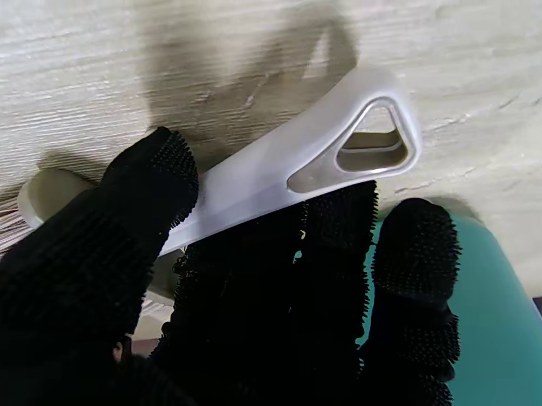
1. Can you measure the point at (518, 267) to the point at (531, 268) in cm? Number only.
2.8
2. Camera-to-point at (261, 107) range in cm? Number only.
8.9
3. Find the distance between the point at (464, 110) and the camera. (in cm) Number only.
10.4
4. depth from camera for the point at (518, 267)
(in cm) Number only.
32.3
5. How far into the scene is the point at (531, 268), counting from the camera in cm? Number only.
33.8
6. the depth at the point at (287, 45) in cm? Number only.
7.4
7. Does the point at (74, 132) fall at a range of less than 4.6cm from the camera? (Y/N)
N
